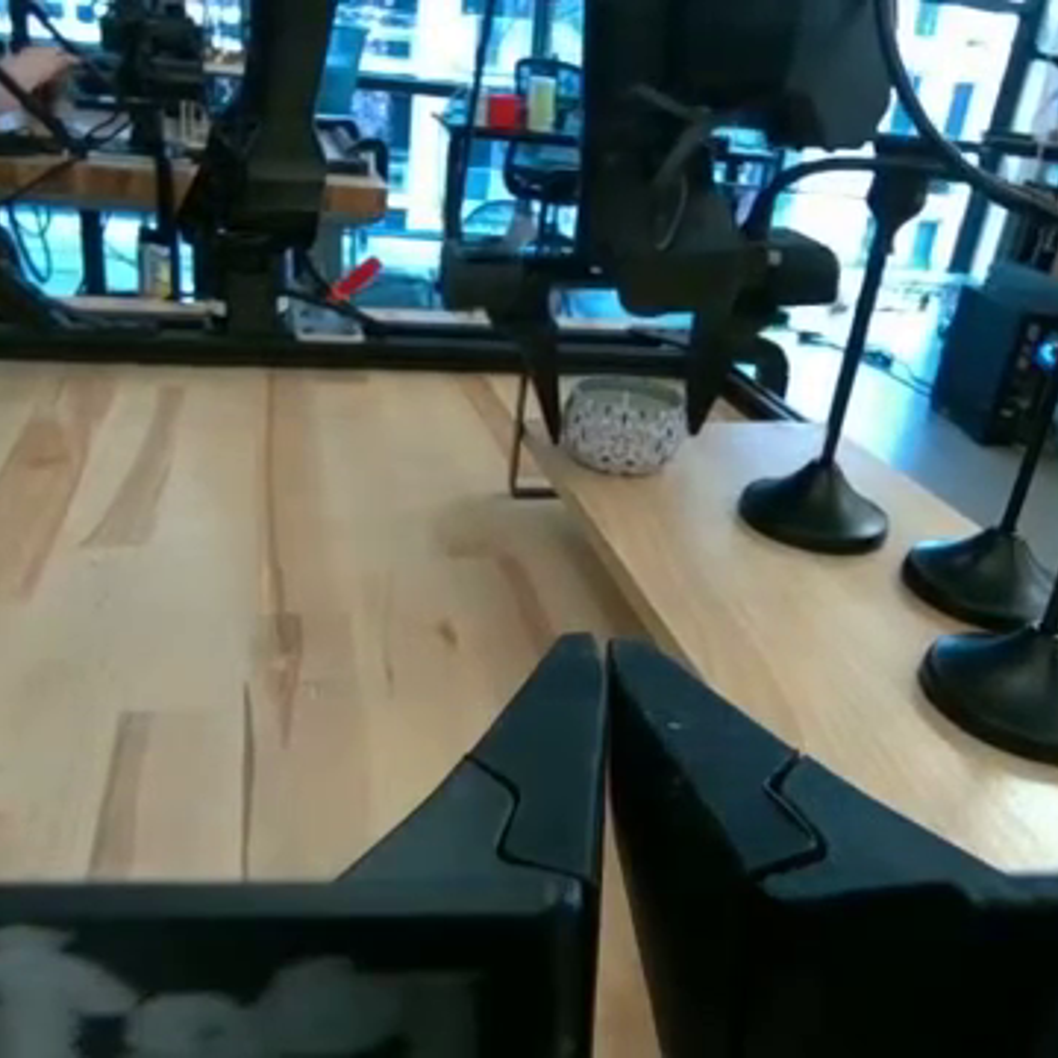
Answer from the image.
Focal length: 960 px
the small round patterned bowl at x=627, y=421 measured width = 60 mm.
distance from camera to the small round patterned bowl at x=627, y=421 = 462 mm.
